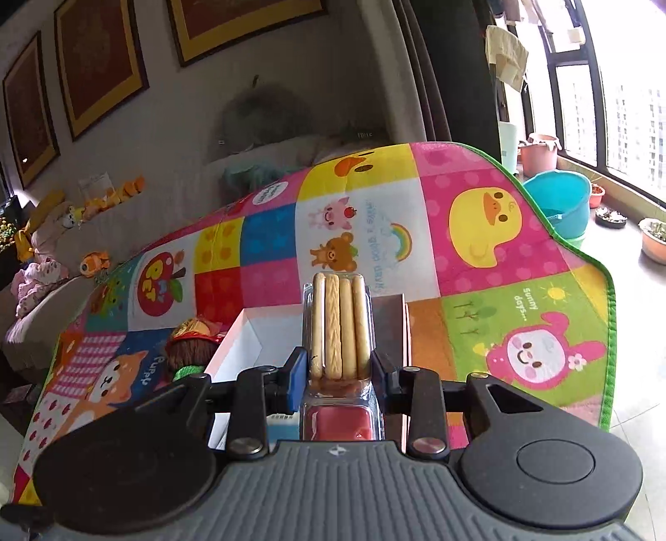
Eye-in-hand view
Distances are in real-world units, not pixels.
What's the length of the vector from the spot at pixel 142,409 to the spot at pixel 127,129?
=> 1.754 meters
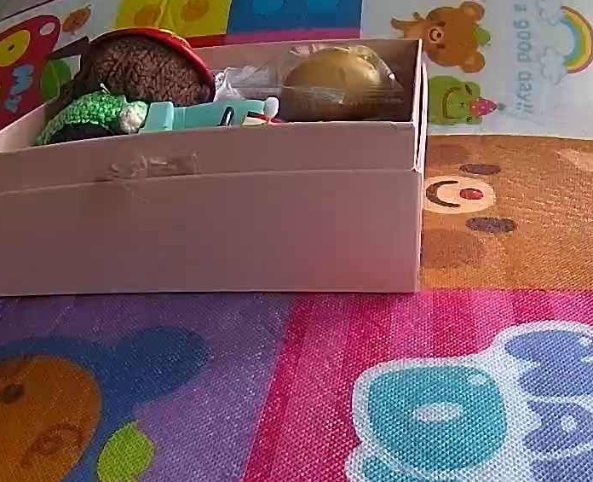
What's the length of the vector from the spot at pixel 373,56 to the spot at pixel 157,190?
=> 0.157 meters
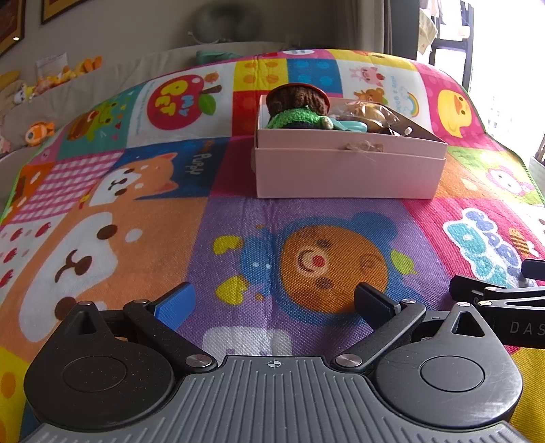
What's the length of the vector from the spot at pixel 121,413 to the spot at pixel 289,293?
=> 0.130 meters
